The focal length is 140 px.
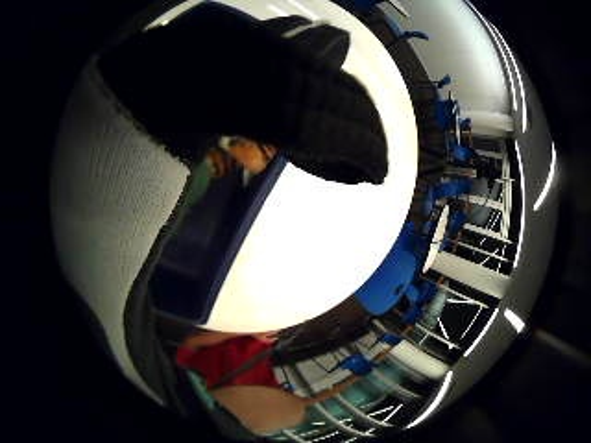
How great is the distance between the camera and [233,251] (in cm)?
12.0

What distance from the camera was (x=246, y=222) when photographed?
0.12 m
